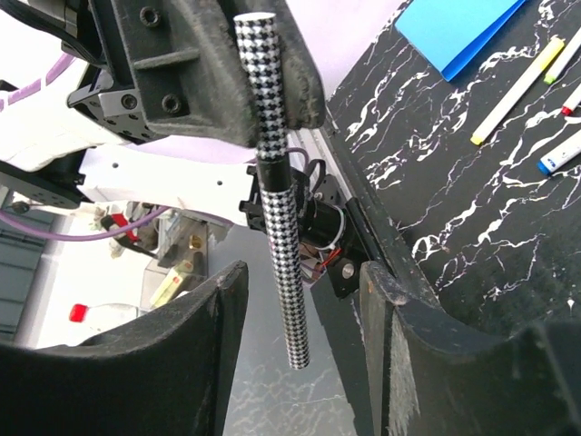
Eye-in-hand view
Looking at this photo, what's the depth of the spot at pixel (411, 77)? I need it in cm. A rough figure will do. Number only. 53
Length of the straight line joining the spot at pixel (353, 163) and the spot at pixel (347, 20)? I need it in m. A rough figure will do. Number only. 0.26
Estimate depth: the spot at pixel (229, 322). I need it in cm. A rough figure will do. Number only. 11
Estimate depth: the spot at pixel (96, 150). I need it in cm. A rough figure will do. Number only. 47
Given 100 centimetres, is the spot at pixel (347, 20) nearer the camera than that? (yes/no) yes
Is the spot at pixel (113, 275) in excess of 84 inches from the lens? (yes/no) no
